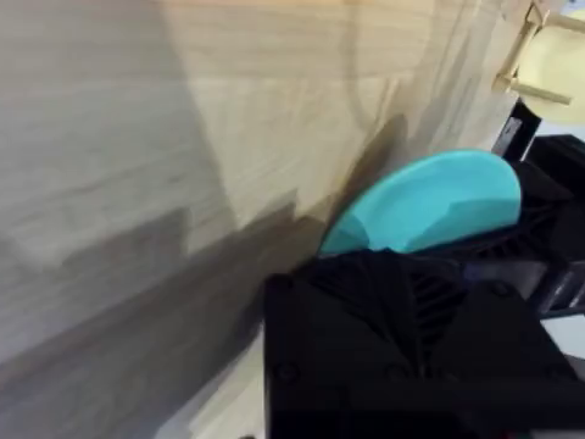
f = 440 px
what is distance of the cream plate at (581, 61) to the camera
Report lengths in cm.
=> about 48.3 cm
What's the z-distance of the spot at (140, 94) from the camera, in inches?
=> about 2.7 in
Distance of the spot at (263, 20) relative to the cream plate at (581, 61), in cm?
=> about 51.0 cm
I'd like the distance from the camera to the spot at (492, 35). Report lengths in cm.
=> about 34.0 cm
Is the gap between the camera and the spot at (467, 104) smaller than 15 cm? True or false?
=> false
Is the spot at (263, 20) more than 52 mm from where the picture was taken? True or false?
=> true
